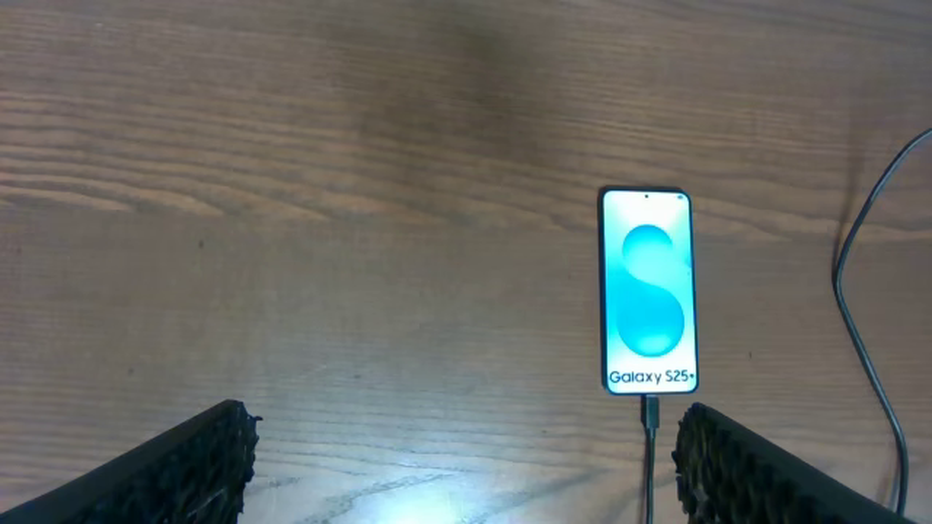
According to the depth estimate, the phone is 36.9 cm from the camera.
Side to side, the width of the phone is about 7.4 cm.
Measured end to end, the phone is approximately 15.7 cm.
